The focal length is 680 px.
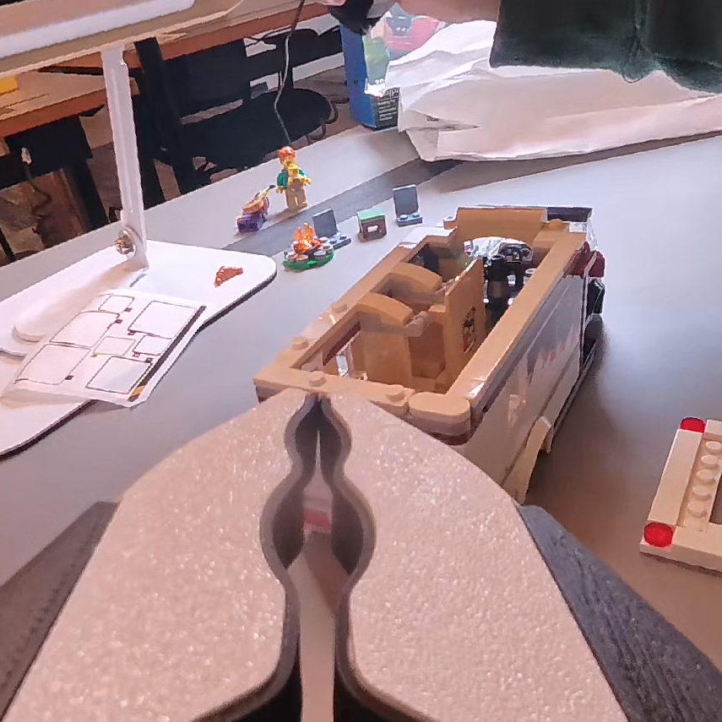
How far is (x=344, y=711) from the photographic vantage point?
0.070 metres

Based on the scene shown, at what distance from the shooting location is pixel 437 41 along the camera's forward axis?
50.4 centimetres

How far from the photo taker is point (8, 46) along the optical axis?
29.7 centimetres

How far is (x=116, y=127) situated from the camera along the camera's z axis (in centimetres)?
40.4

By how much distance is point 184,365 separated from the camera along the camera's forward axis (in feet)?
1.147

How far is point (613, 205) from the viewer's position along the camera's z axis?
1.453 ft

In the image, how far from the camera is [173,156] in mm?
1619

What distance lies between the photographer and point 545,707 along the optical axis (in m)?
0.066
